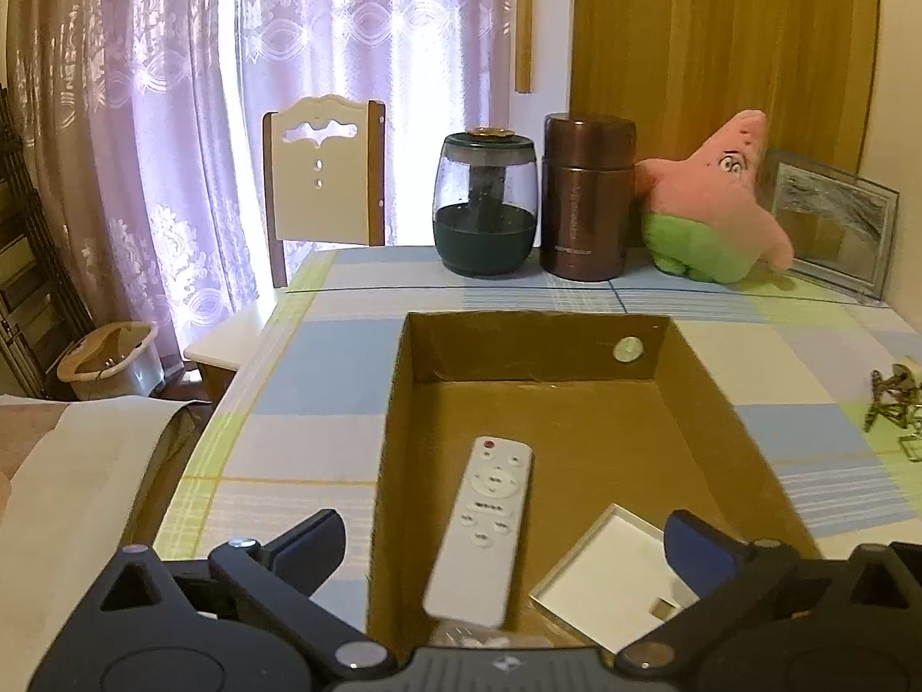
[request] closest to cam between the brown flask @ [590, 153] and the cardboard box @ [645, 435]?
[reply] The cardboard box is closer.
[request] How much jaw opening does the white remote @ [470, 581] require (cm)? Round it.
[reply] About 4 cm, judging by the image.
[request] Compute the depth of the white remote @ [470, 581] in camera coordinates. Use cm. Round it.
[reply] 23 cm, roughly.
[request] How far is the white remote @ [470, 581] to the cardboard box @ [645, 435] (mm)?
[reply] Roughly 183 mm in a straight line.
